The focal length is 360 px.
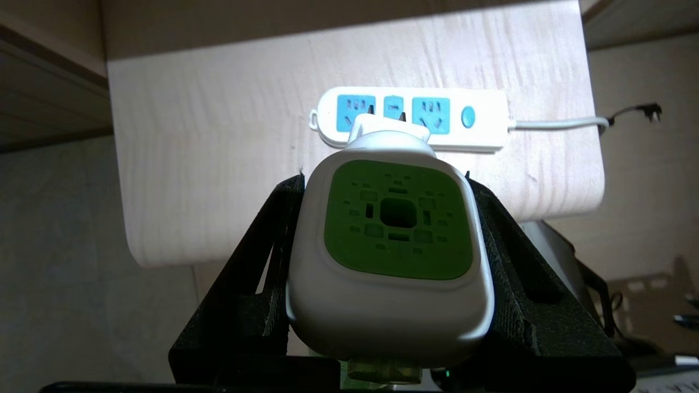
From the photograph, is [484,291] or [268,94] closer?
[484,291]

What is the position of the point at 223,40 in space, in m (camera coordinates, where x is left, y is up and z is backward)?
(0.122, 0.155, -0.345)

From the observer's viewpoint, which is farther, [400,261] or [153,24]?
[153,24]

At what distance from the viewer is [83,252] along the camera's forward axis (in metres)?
1.23

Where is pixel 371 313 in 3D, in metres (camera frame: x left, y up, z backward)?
(-0.004, -0.023, -0.071)

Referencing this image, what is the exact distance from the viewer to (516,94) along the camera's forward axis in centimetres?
33.5

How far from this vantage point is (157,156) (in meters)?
0.34

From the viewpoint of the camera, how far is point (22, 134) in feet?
3.60

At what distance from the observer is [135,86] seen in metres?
0.34

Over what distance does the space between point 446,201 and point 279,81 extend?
0.29 m

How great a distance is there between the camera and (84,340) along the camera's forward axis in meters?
1.26

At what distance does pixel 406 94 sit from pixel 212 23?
20.3 cm

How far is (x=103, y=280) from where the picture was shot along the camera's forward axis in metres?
1.23

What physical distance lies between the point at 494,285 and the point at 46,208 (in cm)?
156.6

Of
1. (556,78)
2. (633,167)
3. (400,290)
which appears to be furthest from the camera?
(633,167)

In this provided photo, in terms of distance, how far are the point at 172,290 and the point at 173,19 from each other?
1.10 metres

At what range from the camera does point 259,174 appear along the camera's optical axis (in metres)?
0.34

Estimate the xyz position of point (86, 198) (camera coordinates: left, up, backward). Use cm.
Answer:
(90.2, 0.3, -120.9)

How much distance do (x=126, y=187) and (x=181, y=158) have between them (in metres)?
0.06

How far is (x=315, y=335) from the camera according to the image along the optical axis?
7.4 cm

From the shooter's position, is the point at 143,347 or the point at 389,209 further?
the point at 143,347

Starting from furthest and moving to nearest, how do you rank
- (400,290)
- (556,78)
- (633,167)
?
(633,167)
(556,78)
(400,290)

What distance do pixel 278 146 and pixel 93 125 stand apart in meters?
1.06
